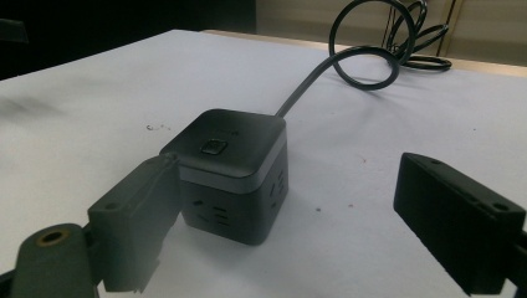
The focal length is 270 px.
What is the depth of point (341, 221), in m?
0.173
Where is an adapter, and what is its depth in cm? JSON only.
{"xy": [229, 147], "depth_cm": 14.7}
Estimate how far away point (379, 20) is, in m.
1.293
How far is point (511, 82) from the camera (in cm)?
30.7
